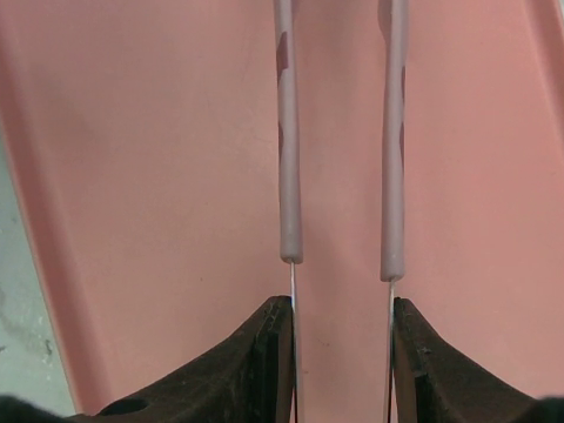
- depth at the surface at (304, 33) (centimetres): 21.2
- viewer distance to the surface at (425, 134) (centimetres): 20.6
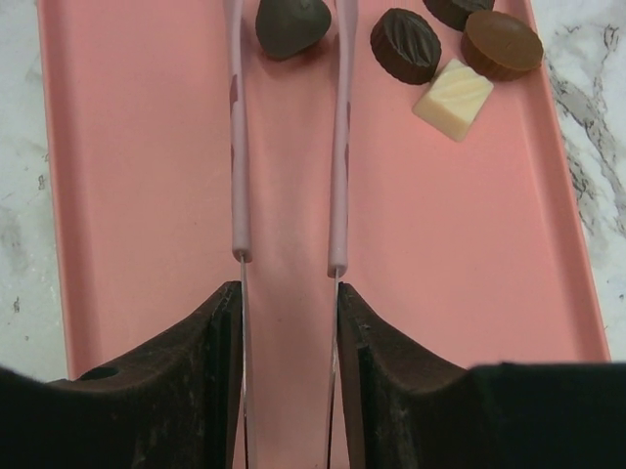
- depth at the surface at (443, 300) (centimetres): 18.9
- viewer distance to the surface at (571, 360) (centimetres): 18.9
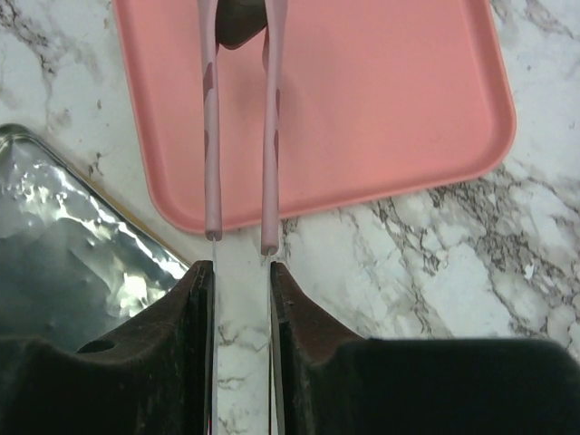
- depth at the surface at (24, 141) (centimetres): 24.2
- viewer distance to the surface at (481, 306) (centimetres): 24.7
